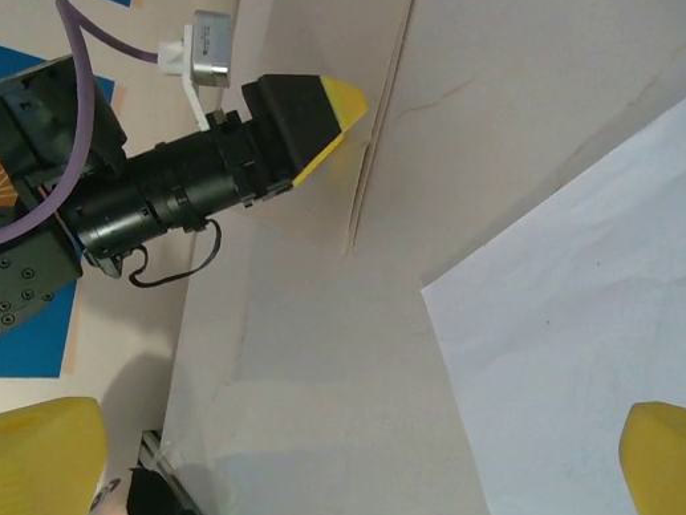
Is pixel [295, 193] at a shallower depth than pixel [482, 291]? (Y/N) N.
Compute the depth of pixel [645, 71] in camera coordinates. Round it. About 24 cm.
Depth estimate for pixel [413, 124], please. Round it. About 38 cm.
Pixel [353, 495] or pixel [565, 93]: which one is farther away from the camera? Pixel [353, 495].
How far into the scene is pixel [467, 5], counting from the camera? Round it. About 35 cm.
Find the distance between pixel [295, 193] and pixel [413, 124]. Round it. About 17 cm.
